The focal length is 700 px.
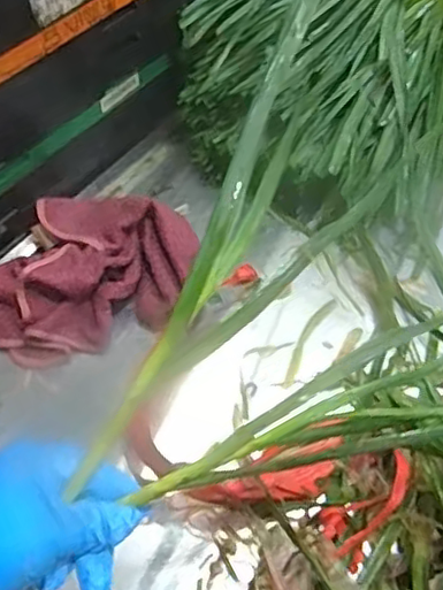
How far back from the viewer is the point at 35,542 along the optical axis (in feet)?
1.22

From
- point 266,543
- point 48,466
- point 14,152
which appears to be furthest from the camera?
point 14,152

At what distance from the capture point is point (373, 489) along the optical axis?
0.59 m

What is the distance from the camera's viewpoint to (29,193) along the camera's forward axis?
69.6cm

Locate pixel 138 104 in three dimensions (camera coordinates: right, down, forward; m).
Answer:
(-0.093, -0.214, 0.769)

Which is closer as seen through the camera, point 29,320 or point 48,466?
point 48,466

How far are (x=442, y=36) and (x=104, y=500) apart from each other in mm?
659

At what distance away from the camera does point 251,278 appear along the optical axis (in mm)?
708

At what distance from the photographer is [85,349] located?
676 millimetres

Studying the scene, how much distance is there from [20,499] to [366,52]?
581 mm

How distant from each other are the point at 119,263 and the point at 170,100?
22.9 cm

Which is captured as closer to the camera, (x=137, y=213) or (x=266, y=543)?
(x=266, y=543)

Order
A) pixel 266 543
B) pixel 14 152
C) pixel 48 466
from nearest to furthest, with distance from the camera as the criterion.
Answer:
pixel 48 466
pixel 266 543
pixel 14 152

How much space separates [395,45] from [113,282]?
0.40m

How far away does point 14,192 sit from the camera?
68.0 cm

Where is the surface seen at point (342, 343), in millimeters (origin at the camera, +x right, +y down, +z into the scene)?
(117, 46, 685)

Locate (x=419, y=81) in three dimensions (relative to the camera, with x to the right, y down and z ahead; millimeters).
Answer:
(217, -235, 753)

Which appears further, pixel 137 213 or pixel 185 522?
pixel 137 213

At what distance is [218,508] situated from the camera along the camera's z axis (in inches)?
23.41

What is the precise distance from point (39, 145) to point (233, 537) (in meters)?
0.40

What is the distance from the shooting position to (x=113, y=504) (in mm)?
400

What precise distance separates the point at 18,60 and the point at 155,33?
173 millimetres

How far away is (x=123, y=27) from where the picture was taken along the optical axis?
65.3 cm
